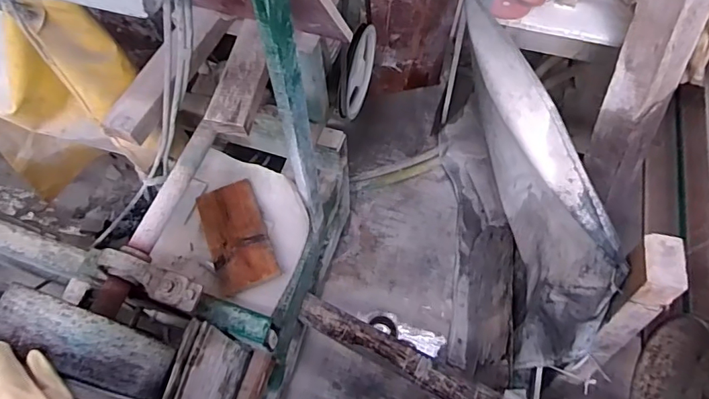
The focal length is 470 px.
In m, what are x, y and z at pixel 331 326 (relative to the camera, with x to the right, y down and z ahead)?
(-0.049, 0.267, 1.022)

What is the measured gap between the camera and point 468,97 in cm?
146.3

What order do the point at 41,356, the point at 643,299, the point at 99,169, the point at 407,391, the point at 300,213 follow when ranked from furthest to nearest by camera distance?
the point at 99,169 → the point at 407,391 → the point at 300,213 → the point at 643,299 → the point at 41,356

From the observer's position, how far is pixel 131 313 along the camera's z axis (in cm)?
94.3

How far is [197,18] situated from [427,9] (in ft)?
2.462

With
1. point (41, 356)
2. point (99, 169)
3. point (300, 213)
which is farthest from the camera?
point (99, 169)

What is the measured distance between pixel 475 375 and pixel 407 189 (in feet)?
1.835

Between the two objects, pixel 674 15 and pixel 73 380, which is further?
pixel 674 15

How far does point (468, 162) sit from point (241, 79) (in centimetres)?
84.1

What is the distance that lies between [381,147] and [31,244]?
98.2 centimetres

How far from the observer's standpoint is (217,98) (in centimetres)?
74.5

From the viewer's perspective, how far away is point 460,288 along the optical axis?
1.340m

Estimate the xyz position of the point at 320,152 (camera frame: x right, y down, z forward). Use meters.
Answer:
(-0.075, -0.104, 1.038)

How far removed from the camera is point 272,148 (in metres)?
1.066

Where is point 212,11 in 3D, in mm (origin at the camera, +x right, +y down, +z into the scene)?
(-241, -320, 787)

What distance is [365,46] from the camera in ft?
3.311

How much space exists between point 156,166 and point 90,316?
0.375m

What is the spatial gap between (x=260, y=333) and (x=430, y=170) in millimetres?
834

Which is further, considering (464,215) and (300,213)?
(464,215)

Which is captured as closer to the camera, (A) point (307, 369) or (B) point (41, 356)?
(B) point (41, 356)

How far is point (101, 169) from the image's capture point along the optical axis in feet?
4.510

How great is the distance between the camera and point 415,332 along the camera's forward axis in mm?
1285

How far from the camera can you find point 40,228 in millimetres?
1338
